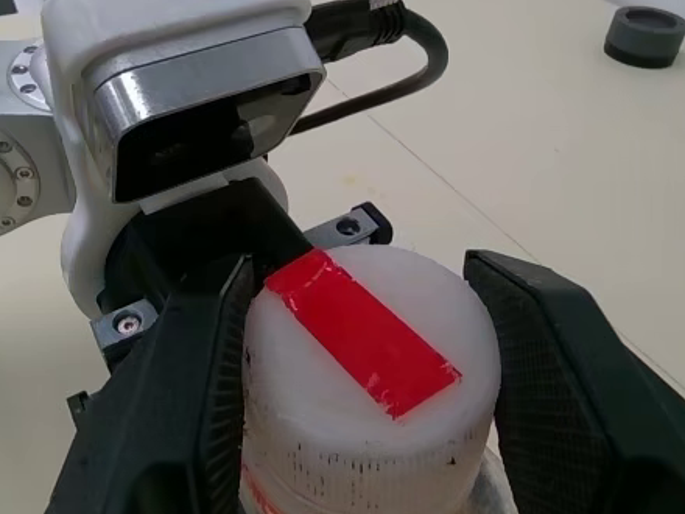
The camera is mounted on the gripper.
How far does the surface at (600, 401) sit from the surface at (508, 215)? 13.0in
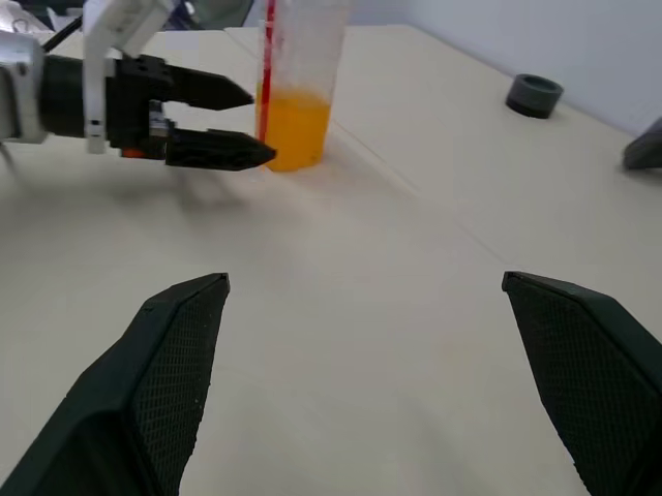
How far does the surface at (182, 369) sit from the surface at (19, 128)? 9.4in
